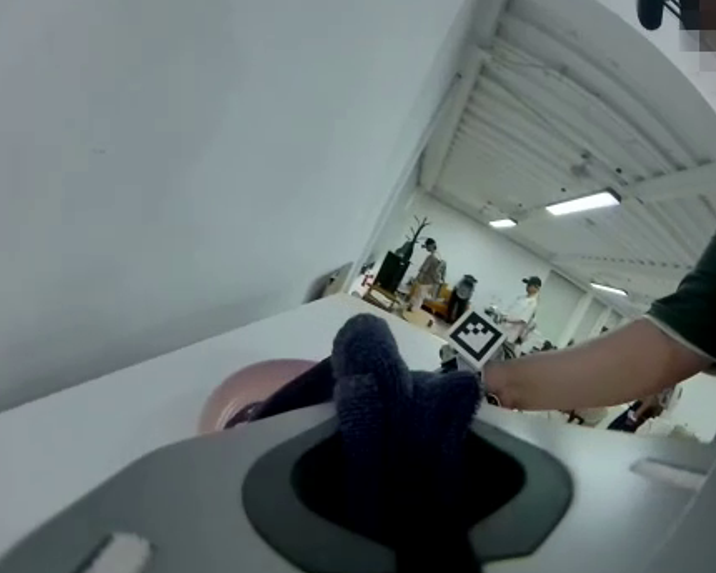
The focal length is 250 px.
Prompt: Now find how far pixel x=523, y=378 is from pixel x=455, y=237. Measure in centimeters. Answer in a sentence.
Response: In the real scene, pixel x=455, y=237 and pixel x=523, y=378 are separated by 439.4 cm, point to point.

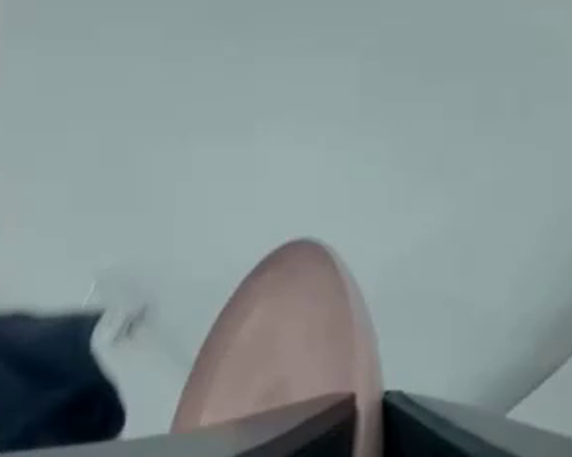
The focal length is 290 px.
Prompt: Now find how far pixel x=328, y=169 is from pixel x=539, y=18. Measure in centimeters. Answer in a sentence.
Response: In the real scene, pixel x=539, y=18 and pixel x=328, y=169 are separated by 38.8 cm, point to point.

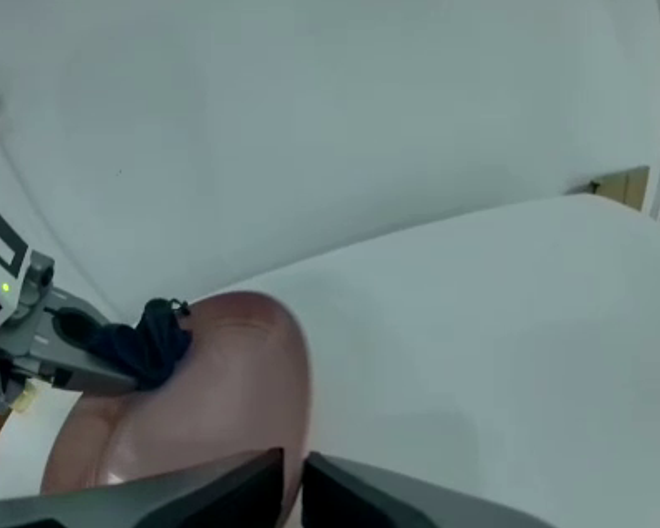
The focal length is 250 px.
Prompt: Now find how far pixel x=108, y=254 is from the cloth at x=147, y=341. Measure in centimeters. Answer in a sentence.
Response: In the real scene, the cloth at x=147, y=341 and pixel x=108, y=254 are separated by 28.1 cm, point to point.

